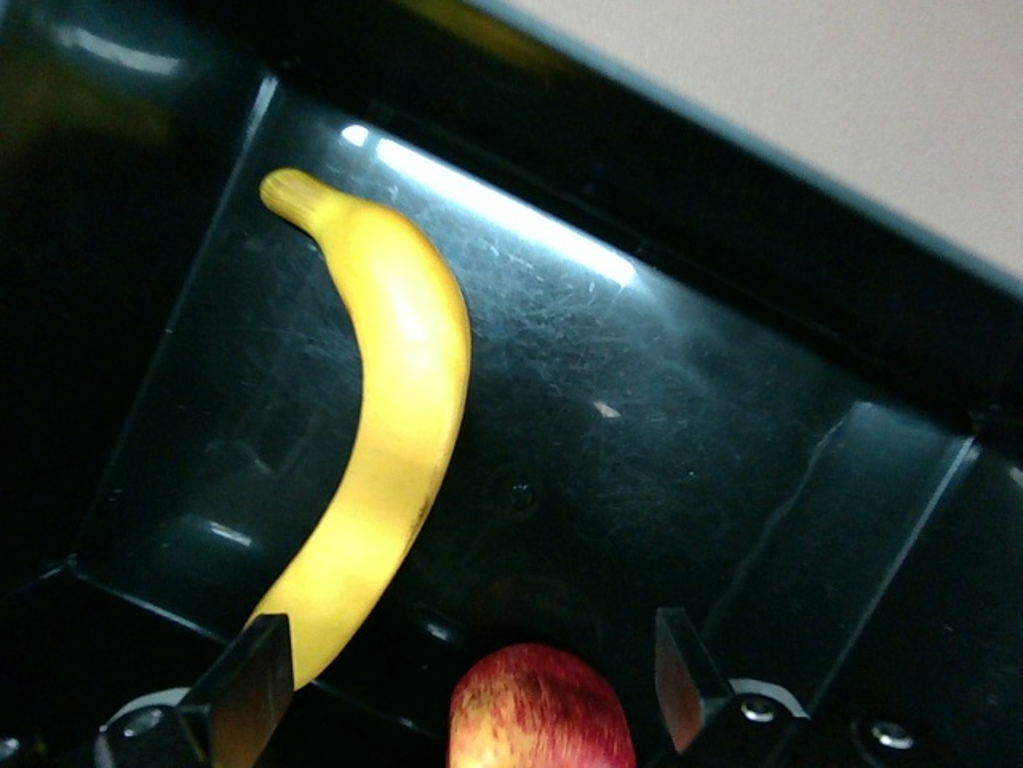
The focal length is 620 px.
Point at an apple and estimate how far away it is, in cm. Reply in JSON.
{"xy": [537, 711], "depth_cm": 19.8}
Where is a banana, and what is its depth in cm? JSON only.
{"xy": [392, 434], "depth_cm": 20.0}
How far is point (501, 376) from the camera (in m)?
0.24
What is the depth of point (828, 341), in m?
0.23
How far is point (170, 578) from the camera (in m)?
0.25
